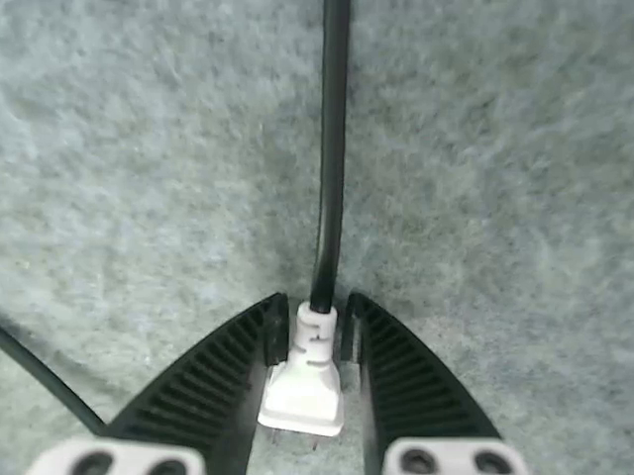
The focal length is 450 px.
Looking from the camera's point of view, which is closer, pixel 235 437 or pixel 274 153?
pixel 235 437

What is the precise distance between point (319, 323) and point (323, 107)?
5.3 centimetres

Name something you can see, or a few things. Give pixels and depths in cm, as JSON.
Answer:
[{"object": "white two-prong plug", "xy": [305, 384], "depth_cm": 12.0}]

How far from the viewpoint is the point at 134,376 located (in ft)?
0.462

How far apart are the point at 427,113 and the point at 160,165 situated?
0.222 feet

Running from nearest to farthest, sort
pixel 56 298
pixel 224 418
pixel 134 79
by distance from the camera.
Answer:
pixel 224 418 < pixel 134 79 < pixel 56 298

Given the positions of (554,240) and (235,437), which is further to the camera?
(554,240)

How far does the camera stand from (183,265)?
0.413 ft

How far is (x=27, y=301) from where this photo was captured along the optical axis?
134 mm

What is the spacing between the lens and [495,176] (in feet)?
0.362

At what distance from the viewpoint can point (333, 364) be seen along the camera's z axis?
0.395ft

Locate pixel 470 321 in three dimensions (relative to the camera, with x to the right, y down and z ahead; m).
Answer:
(0.044, 0.025, 0.125)

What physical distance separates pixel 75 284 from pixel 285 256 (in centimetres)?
6.2

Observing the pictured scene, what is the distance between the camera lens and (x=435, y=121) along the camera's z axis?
107 mm

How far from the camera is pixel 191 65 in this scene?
10.7 centimetres

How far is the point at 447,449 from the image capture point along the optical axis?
7.4 cm

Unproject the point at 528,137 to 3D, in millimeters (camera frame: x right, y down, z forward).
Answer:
(51, -23, 106)

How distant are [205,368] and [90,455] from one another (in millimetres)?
28
